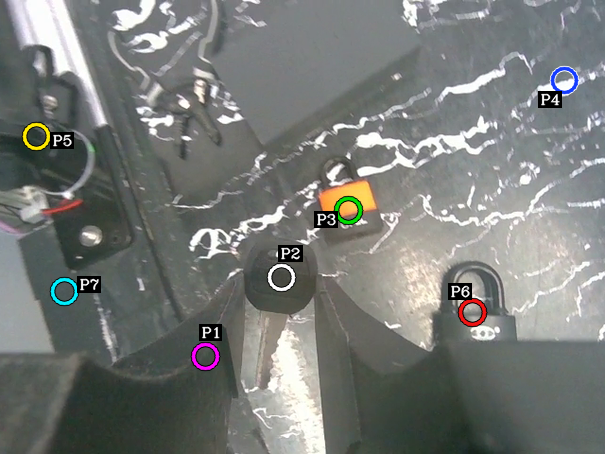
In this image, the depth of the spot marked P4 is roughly thirty-five centimetres.
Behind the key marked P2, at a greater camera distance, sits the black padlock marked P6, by eighteen centimetres.
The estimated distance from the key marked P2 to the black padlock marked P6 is twenty-four centimetres.
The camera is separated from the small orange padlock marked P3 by thirty-three centimetres.
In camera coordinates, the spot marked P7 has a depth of thirty-seven centimetres.
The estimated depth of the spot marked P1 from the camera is eight centimetres.
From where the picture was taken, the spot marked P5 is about twenty-nine centimetres away.
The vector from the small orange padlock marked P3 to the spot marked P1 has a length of twenty-six centimetres.
